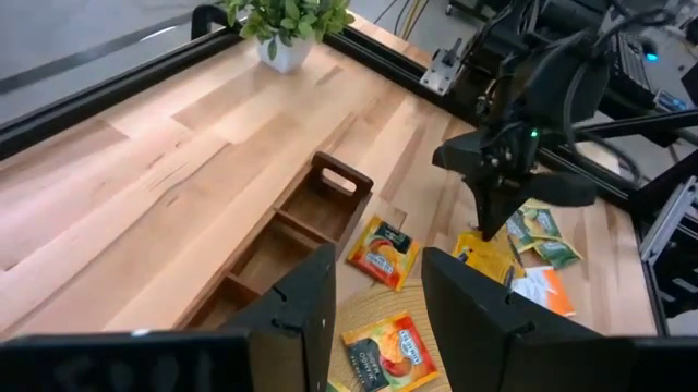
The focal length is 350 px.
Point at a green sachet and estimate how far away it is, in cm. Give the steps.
Pixel: (558, 254)
Endpoints: (545, 241), (568, 264)
Size in pixels = √((568 − 545)² + (264 − 241)²) = 33 px
Physical size ≈ 4.2 cm
Distance = focal length × physical size ÷ size in pixels = 350 × 4.2 ÷ 33 = 44.5 cm
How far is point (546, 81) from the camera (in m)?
0.31
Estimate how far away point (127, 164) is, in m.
0.36
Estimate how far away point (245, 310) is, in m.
0.07
